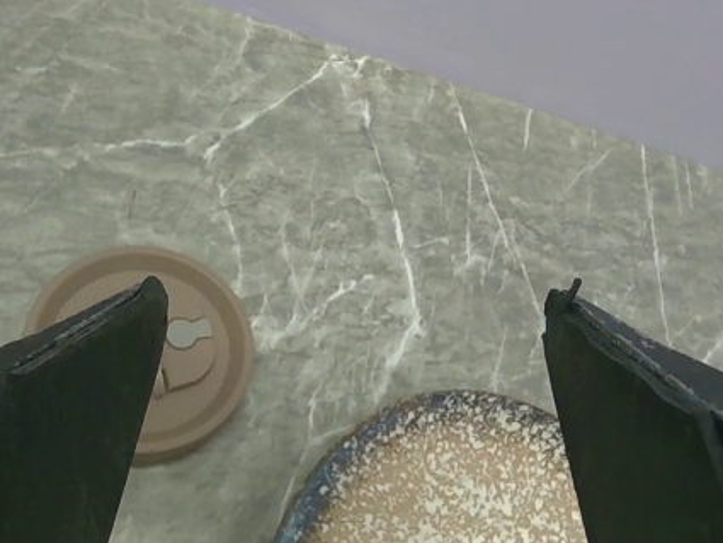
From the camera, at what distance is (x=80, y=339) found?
0.112m

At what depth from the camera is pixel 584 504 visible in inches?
4.82

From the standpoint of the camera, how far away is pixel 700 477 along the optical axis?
77 millimetres

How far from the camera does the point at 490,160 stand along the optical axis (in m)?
0.577

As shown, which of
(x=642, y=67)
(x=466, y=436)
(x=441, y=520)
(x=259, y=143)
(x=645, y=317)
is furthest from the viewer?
(x=642, y=67)

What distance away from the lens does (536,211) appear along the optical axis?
1.864 feet

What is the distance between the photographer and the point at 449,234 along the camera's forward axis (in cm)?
51.1

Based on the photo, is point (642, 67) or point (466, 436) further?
point (642, 67)

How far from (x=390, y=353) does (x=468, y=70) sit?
308mm

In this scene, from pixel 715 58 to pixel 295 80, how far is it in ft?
1.329

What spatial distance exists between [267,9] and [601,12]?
0.950ft

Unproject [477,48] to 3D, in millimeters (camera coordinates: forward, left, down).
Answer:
(588, -105, -202)

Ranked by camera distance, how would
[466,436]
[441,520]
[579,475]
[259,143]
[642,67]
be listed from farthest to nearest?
[642,67] > [259,143] > [466,436] > [441,520] > [579,475]

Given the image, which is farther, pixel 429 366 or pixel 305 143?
pixel 305 143

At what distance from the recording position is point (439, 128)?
56.9cm

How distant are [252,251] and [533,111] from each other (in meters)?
0.355

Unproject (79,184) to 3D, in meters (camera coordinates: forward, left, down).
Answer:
(0.399, 0.169, -0.052)

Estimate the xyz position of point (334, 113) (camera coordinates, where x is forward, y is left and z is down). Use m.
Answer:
(0.523, 0.021, -0.126)

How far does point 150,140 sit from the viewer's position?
437 mm

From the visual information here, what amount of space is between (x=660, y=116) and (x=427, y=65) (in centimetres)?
26.4

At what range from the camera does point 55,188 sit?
392 mm

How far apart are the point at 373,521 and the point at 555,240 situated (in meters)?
0.296

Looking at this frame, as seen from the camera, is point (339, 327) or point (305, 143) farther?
point (305, 143)
